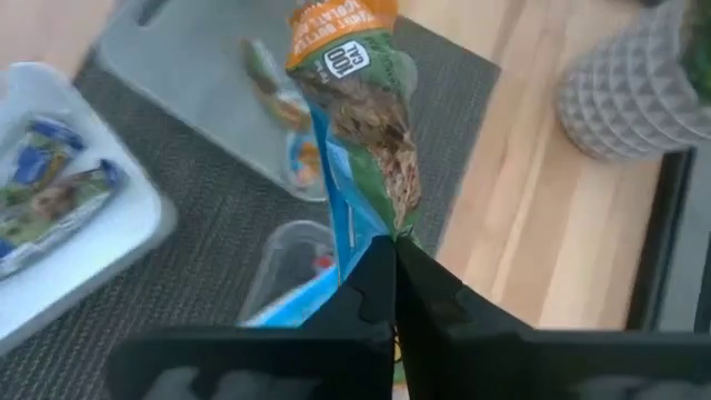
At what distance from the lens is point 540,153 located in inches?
14.97

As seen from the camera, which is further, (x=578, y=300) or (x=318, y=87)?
(x=578, y=300)

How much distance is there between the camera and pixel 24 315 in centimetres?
27.1

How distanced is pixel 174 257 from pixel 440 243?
0.784 feet

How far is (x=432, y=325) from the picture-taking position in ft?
0.21

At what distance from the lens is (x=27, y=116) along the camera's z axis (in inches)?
10.24

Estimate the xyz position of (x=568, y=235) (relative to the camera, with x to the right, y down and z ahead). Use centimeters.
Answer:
(22.5, 3.8, 37.6)

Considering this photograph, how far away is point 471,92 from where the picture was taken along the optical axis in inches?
14.65

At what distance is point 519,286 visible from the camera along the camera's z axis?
35.9 cm

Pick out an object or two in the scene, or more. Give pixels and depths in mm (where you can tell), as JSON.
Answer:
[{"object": "green-and-orange granola bar", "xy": [358, 112], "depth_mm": 98}, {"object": "blue wrapper", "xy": [333, 218]}]

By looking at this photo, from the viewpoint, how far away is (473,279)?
0.35m

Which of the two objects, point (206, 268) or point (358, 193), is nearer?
point (358, 193)

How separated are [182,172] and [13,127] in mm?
117

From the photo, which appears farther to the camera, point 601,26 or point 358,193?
point 601,26

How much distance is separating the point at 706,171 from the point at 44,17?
2.235 feet

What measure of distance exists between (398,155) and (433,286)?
0.136ft

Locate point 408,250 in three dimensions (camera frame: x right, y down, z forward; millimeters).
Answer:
(14, 13, 92)

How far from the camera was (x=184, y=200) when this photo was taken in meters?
0.31
